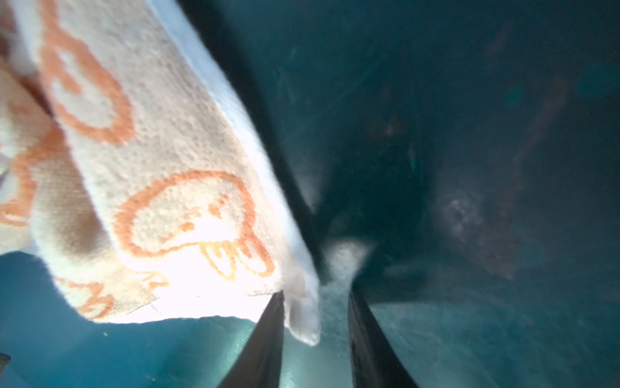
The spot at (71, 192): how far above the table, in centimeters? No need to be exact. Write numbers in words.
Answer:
two centimetres
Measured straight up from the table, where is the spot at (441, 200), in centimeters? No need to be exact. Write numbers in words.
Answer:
zero centimetres
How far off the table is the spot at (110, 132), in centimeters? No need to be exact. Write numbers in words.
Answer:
two centimetres
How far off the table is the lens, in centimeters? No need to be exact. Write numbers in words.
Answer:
seven centimetres
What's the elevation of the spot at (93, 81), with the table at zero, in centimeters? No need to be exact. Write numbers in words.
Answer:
two centimetres
